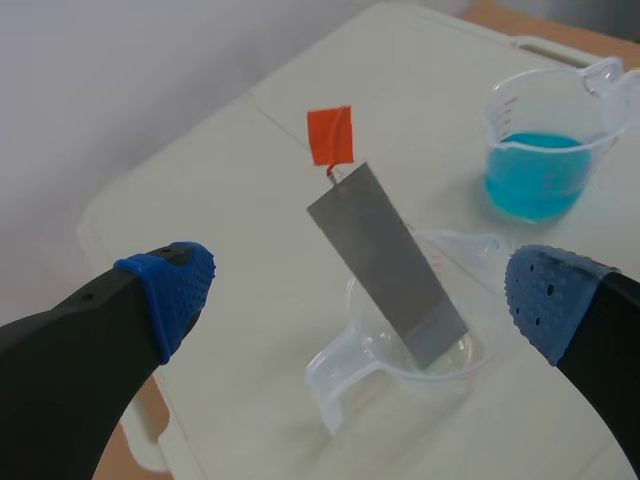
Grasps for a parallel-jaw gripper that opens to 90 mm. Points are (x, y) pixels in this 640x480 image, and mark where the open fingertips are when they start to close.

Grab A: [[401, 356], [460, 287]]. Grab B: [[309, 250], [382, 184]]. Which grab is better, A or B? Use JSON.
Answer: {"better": "B", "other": "slips"}

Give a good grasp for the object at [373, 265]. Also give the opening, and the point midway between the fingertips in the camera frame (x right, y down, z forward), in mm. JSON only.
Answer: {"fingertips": [[297, 262], [404, 180]], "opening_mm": 83, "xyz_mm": [18, -16, 236]}

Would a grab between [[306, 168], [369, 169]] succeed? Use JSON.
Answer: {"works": true}

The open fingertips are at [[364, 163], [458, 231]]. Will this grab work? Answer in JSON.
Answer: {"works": false, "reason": "finger_hits_object"}

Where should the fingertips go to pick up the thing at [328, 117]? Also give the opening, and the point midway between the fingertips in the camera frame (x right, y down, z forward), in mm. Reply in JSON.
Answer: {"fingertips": [[284, 180], [395, 146]], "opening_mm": 62, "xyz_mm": [8, -45, 210]}

